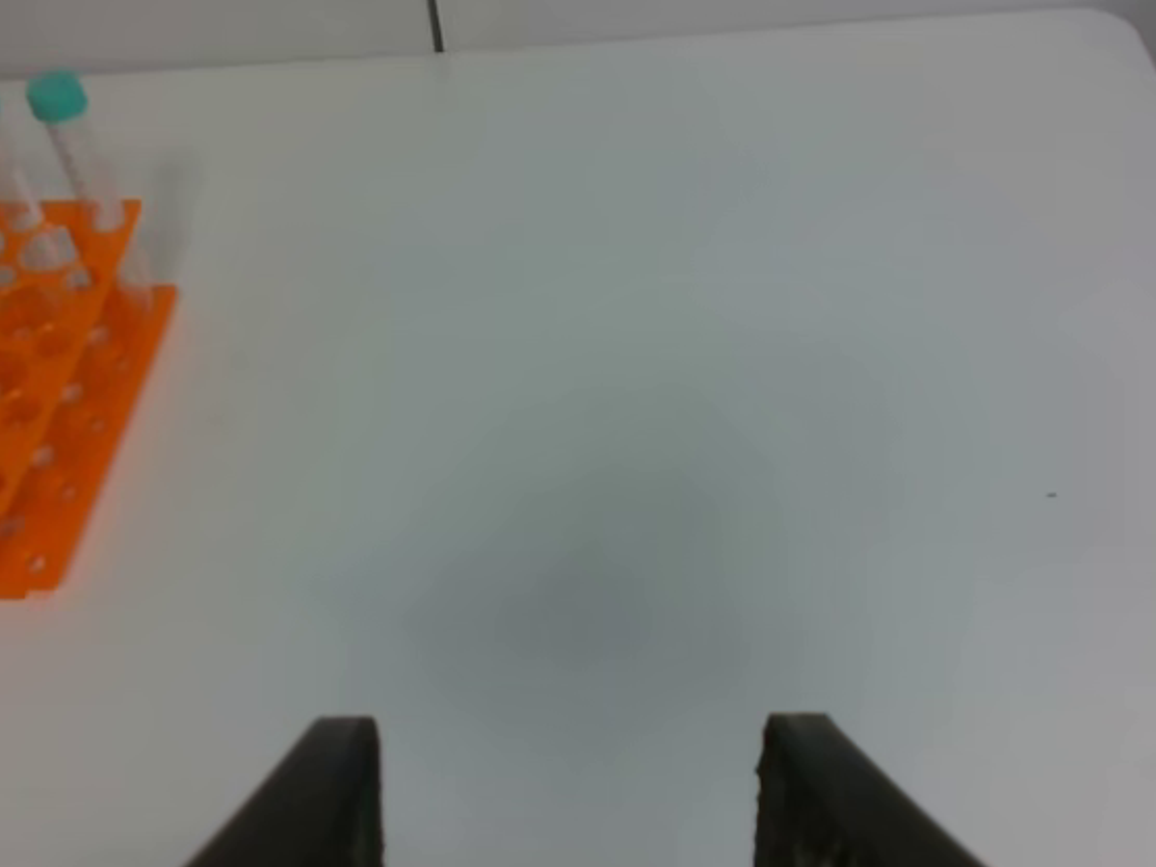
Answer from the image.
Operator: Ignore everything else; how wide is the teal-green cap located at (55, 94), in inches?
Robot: 0.8 in
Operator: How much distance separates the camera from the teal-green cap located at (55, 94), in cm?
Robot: 46.9 cm
